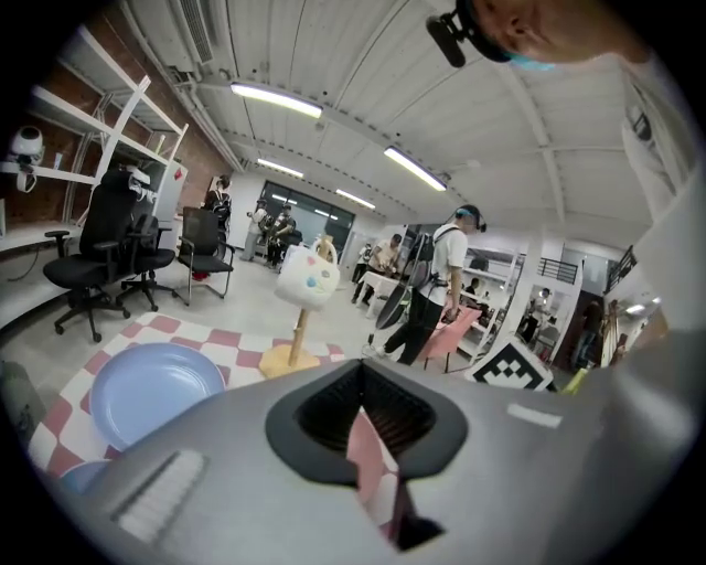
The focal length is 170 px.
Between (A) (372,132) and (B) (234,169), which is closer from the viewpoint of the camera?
(A) (372,132)

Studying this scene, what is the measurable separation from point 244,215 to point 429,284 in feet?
17.307

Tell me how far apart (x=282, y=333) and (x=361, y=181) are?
3960 mm

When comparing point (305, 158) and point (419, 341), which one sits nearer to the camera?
point (419, 341)

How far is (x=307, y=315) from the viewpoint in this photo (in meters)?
0.356

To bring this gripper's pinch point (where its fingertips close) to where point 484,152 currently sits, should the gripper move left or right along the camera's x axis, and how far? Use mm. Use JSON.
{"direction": "right", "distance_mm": 1704}

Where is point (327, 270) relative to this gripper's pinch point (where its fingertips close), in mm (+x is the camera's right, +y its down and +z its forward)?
(-55, -69, 156)

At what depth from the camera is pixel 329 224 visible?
494.0 cm

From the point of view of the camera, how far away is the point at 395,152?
1878 mm

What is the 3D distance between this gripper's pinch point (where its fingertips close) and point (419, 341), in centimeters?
136.8

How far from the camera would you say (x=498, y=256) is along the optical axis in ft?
7.818

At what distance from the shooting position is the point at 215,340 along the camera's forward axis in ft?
1.136

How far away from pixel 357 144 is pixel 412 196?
6.365 ft

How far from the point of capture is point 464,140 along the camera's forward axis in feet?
4.987

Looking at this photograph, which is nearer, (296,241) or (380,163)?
(380,163)

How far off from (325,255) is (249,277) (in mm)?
3047

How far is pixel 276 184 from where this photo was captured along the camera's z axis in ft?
14.203

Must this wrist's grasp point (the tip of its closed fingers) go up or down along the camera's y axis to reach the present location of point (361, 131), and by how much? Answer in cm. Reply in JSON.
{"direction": "up", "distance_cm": 214.0}

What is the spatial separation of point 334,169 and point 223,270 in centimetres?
346.8

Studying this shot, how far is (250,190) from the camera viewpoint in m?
4.119

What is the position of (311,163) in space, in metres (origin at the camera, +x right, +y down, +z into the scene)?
(-1.042, -2.757, 3.376)

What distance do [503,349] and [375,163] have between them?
12.095 feet

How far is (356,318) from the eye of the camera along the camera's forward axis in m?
2.673

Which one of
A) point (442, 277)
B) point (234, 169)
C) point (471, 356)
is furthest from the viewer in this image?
point (234, 169)

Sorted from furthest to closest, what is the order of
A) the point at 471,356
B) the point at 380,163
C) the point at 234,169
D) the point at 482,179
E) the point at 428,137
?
1. the point at 234,169
2. the point at 380,163
3. the point at 471,356
4. the point at 482,179
5. the point at 428,137

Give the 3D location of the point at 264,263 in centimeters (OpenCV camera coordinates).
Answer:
(-244.7, -46.5, 409.3)

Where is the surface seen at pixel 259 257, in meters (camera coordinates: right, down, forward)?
(-2.871, -0.686, 4.538)
